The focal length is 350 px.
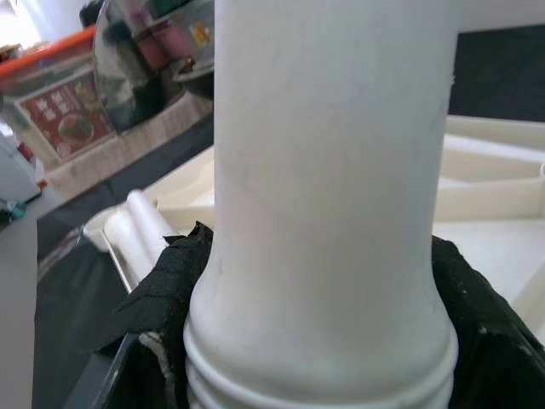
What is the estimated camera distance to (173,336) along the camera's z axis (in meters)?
0.060

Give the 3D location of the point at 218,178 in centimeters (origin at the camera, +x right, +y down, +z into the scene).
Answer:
(-1.0, -0.5, 6.2)

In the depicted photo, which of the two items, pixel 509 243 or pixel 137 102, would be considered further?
pixel 137 102

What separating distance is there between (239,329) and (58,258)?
21.28 inches

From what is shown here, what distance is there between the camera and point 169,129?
43.56 inches

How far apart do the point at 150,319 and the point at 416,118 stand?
5.6 cm

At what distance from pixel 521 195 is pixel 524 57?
31.3 centimetres

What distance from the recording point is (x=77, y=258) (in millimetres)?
476

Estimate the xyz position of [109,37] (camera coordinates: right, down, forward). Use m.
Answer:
(-0.473, -0.479, 0.986)

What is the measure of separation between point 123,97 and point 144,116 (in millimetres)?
76

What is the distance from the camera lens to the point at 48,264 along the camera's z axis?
49.7 cm

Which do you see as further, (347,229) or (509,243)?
(509,243)

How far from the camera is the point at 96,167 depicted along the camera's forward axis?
1.033 meters

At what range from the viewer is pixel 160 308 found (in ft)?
0.205

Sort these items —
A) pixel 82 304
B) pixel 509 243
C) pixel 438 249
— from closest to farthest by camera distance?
pixel 438 249 < pixel 509 243 < pixel 82 304

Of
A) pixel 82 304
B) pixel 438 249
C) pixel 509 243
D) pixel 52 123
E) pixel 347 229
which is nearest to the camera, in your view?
pixel 347 229

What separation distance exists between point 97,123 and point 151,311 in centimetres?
111.8

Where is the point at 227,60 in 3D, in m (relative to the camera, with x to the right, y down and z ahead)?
(-0.008, -0.026, 0.061)

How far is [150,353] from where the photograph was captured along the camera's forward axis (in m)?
0.058

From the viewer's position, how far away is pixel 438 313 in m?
0.063

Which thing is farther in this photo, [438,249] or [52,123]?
[52,123]

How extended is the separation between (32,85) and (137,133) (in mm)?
282

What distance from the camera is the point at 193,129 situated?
2.512 ft
